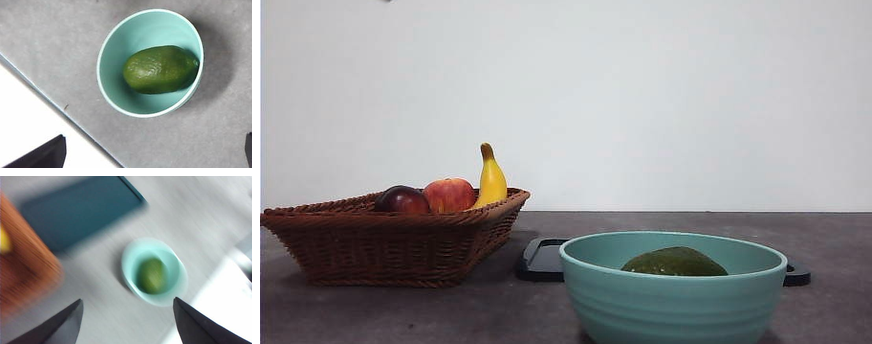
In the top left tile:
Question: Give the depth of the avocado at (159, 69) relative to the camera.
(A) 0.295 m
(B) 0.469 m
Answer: (A) 0.295 m

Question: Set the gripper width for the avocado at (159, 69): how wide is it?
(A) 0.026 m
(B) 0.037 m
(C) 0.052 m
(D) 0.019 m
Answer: (C) 0.052 m

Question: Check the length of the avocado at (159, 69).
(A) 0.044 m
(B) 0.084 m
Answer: (B) 0.084 m

